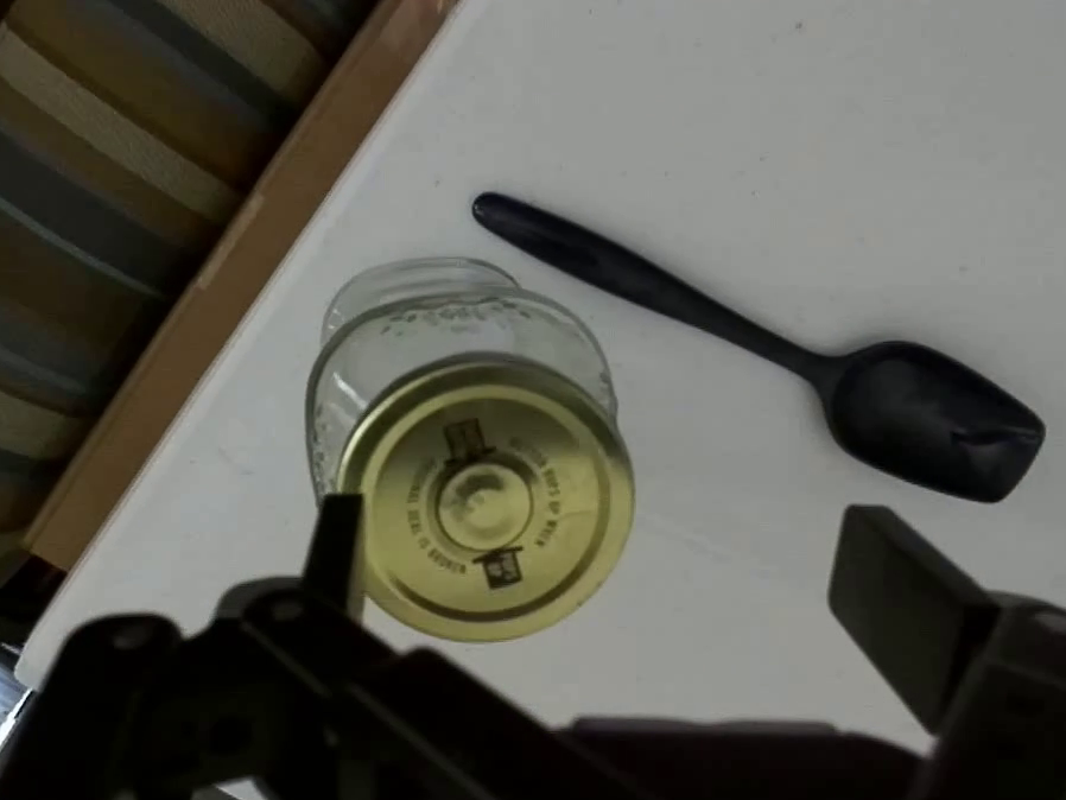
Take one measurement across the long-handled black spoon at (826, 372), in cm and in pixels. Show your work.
Actual size ≈ 24.7 cm
Opposite edges: (473, 206), (1028, 467)
Apparent size = √((1028 - 473)² + (467 - 206)²) = 613 px
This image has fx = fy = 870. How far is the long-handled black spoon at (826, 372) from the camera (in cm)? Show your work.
Distance from the camera = focal length · actual size / apparent size = 870 · 24.7 / 613 = 35.1 cm
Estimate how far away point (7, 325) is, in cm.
38.7
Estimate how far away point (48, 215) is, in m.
0.375
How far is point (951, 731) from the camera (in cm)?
8.7
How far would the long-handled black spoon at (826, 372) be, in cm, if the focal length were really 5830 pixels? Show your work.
Distance from the camera = focal length · actual size / apparent size = 5830 · 24.7 / 613 = 234.9 cm
